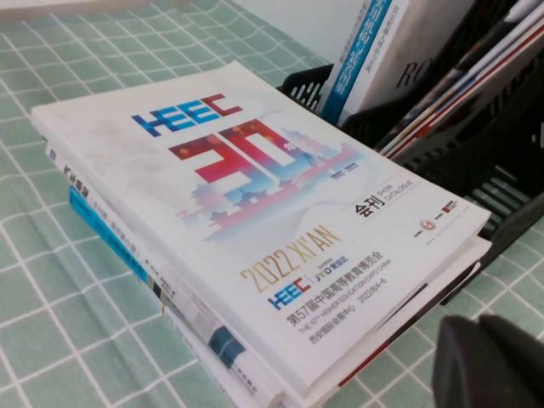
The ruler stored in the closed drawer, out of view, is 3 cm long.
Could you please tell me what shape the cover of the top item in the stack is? It is rectangular.
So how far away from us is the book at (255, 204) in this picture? 360 millimeters
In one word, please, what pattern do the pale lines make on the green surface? Grid
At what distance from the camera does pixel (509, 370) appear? 87 millimeters
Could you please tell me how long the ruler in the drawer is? It is 3 cm long.
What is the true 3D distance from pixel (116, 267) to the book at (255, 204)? 152 millimeters
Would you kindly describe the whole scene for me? A stack of books or catalogues lies on a green surface marked with a grid of pale lines, with a white show catalogue on top. Behind it, more books or magazines lean in a black perforated container. A dark, blurry object is visible in the lower right corner.
